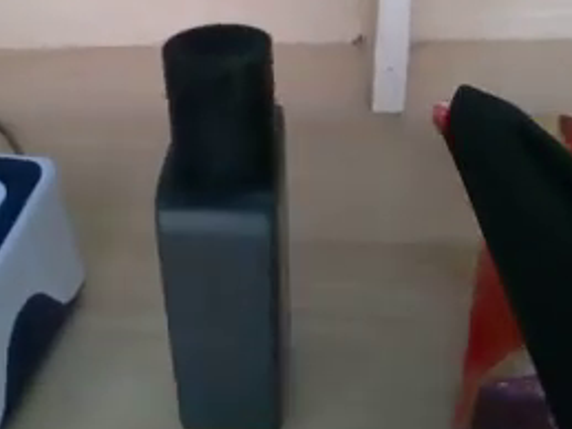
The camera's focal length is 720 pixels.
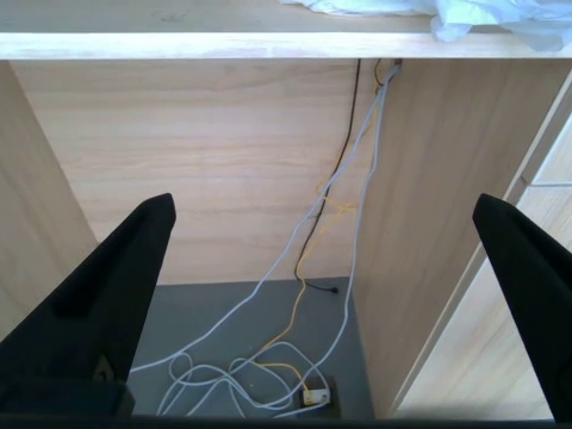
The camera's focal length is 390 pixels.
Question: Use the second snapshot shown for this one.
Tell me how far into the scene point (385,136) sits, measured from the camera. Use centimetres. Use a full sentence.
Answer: The z-distance from the camera to point (385,136) is 76 cm.

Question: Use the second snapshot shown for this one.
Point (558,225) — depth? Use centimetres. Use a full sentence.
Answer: As far as I can tell, point (558,225) is 37 cm from the camera.

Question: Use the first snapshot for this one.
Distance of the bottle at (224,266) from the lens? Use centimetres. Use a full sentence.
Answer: In camera coordinates, the bottle at (224,266) has a depth of 22 cm.

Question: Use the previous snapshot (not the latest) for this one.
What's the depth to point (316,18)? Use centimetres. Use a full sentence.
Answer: Point (316,18) lies at roughly 52 cm from the camera.

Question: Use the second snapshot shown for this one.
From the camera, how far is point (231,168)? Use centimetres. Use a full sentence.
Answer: Point (231,168) sits 88 cm from the camera.

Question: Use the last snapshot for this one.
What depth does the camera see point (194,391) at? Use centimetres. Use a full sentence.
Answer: The camera depth at point (194,391) is 96 cm.

